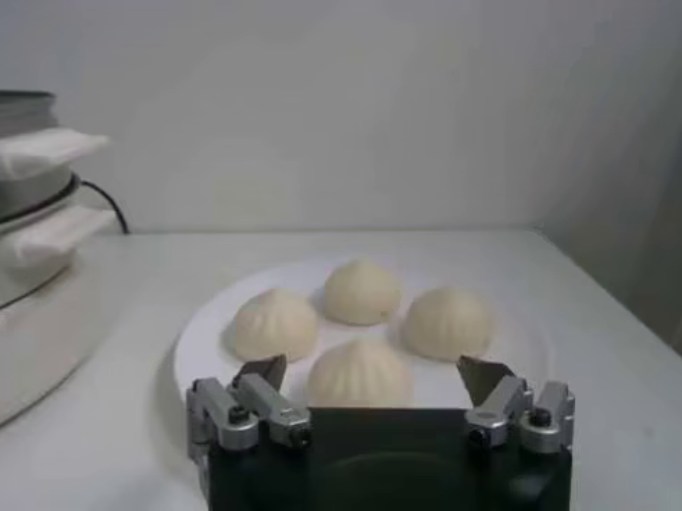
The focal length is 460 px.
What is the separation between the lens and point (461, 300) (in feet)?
1.310

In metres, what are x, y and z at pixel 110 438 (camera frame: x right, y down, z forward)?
(-0.169, 0.134, 0.335)

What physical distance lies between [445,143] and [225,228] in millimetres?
326

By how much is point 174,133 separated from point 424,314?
410 mm

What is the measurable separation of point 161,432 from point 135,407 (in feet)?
0.132

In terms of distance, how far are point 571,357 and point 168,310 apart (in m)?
0.421

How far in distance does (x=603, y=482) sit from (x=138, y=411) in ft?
1.148

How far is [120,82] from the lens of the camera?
1.928ft

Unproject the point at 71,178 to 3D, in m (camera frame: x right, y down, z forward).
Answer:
(-0.223, -0.064, 0.381)

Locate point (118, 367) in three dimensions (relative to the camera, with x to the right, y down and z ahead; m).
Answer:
(-0.198, 0.100, 0.407)

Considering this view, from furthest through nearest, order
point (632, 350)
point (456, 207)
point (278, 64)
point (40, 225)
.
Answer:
point (456, 207)
point (278, 64)
point (632, 350)
point (40, 225)

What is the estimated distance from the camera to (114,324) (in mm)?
469

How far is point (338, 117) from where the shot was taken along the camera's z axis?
588 millimetres

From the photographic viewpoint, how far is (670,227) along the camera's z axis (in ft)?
2.142

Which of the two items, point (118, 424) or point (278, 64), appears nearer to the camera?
point (118, 424)

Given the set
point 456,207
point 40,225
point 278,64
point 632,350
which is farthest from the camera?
point 456,207

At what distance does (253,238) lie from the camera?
2.206 ft

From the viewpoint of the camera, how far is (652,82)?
22.47 inches

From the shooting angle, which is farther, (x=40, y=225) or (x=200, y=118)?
(x=200, y=118)

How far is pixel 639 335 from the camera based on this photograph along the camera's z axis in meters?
0.481

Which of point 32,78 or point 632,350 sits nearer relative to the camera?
point 632,350

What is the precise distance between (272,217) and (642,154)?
51.7cm

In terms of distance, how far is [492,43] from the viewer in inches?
21.69
